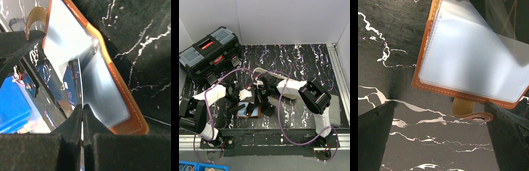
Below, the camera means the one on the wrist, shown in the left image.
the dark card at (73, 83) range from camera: 16.9 centimetres
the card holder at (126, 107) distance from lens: 12.3 centimetres
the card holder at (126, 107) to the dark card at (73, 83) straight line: 6.7 centimetres
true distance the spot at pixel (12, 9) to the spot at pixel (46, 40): 12.7 centimetres
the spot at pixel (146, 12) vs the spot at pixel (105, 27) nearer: the spot at pixel (146, 12)
